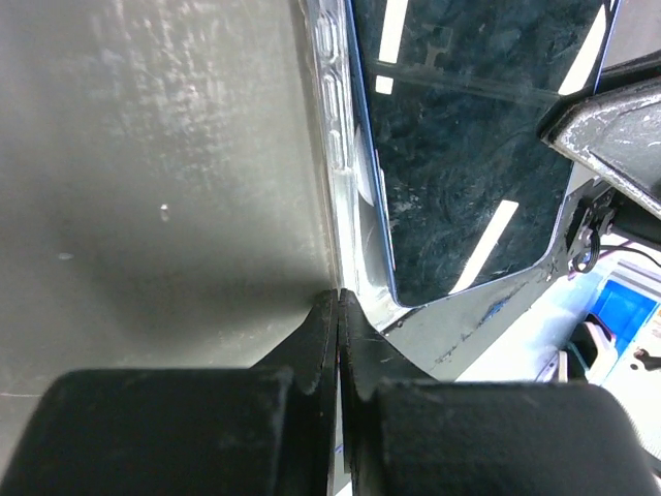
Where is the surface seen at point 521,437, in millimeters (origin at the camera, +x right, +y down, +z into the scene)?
(14, 14, 31)

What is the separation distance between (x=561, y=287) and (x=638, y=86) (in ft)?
1.25

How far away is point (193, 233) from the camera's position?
0.10 metres

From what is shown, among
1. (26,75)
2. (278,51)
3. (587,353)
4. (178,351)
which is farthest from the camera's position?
(587,353)

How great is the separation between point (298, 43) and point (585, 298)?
2.256ft

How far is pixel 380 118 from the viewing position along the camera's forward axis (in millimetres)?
111

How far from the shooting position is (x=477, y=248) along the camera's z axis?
0.16 metres

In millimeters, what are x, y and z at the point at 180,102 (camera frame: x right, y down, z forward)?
(-31, -29, 80)

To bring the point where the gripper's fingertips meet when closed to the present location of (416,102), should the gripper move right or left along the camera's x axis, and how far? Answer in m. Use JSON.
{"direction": "right", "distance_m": 0.022}

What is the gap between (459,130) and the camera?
12.2 centimetres

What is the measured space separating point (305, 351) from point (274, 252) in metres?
0.04

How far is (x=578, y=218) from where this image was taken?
34.5cm

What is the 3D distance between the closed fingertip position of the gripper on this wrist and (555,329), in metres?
0.53

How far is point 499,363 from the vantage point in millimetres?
391

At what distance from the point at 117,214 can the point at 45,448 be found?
6.0 cm

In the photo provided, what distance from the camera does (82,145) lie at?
72 millimetres

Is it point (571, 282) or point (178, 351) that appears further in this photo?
point (571, 282)

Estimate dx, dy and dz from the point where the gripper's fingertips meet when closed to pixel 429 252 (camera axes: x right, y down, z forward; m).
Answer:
(0.034, -0.018, 0.000)

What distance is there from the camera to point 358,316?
114 millimetres

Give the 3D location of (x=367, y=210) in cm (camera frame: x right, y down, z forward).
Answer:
(1.0, -1.3, 13.6)

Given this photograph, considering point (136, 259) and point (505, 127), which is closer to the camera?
point (136, 259)

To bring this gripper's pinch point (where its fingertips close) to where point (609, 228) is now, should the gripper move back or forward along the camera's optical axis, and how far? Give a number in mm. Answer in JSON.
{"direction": "forward", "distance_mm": 246}

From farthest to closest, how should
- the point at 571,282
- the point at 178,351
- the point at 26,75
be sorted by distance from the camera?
the point at 571,282 → the point at 178,351 → the point at 26,75

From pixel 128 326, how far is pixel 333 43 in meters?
0.08

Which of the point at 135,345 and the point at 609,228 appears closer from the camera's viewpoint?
the point at 135,345

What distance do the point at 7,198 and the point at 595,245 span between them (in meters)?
0.46

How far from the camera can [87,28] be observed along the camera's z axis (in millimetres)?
64
